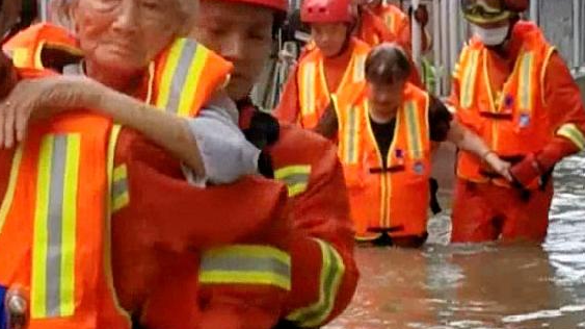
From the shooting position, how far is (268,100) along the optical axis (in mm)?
14453

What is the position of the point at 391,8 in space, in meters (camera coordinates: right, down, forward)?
(0.62, -0.98, 13.08)

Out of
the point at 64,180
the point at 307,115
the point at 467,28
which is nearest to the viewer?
the point at 64,180

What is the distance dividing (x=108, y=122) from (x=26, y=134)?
127 millimetres

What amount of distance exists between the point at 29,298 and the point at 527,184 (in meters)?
7.29

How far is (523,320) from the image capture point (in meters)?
8.78

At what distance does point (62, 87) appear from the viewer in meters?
3.00

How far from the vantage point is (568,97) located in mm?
10023

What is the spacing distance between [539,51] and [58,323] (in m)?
7.29

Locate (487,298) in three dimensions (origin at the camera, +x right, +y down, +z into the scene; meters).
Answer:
(0.88, 0.60, 9.32)

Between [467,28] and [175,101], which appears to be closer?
[175,101]

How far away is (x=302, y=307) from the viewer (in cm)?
397

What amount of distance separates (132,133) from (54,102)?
0.44ft

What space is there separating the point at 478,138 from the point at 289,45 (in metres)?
5.10

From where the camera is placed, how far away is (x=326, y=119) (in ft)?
31.9

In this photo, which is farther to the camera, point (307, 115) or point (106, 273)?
point (307, 115)

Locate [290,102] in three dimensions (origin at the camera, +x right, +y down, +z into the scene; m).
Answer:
(-0.01, -0.30, 9.97)

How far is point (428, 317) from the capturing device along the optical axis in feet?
29.1

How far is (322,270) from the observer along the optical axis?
3967mm

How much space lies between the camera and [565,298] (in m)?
9.35

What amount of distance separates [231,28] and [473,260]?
5.89 metres

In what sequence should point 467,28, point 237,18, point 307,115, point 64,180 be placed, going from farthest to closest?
point 467,28
point 307,115
point 237,18
point 64,180

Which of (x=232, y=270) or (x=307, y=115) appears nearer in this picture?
(x=232, y=270)
